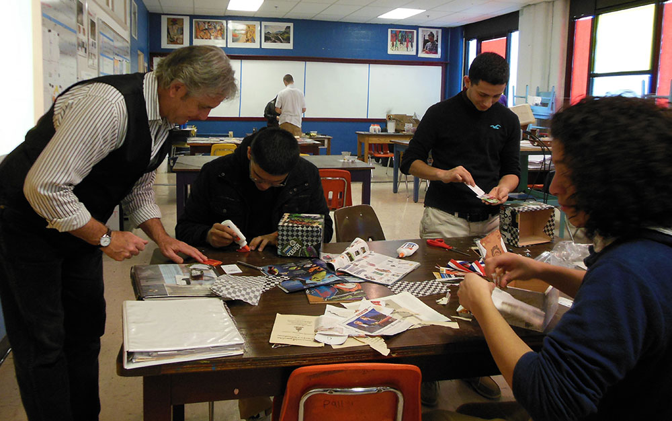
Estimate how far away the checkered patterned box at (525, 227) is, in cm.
233.6
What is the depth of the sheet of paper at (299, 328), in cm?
138.4
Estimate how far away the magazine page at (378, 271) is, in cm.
195.8
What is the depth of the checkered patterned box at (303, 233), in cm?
204.3
